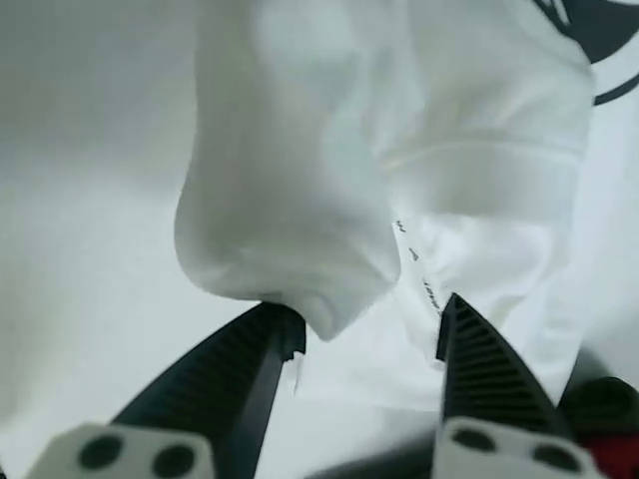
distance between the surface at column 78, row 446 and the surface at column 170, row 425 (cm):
1.5
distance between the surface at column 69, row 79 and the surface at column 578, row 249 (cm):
19.6
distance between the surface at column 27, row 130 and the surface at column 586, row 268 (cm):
21.4
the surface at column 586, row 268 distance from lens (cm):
19.0
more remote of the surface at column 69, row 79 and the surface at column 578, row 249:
surface at column 578, row 249
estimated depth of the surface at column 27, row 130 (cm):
14.3
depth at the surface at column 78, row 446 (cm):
7.5
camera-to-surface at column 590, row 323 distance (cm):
20.1
